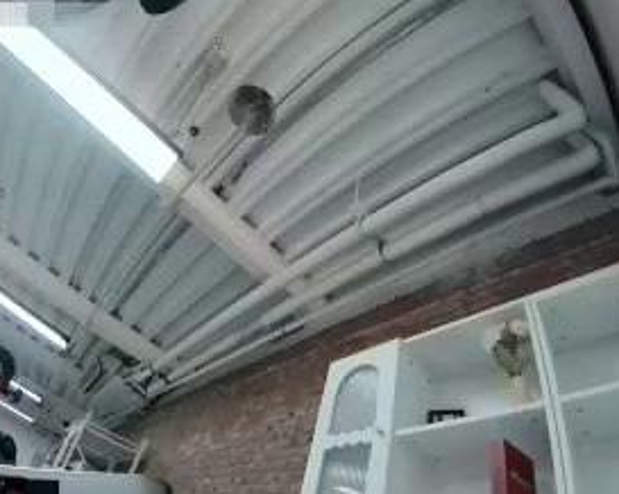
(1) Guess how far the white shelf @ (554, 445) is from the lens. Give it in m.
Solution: 0.472 meters, roughly.
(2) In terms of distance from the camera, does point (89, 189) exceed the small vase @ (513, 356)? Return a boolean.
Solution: True
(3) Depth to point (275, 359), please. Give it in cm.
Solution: It's about 223.5 centimeters away.
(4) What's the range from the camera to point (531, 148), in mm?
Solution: Its depth is about 1104 millimeters.
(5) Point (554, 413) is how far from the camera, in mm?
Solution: Point (554, 413) sits about 519 millimeters away.
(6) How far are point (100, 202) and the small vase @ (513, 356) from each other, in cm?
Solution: They're about 261.2 centimeters apart.
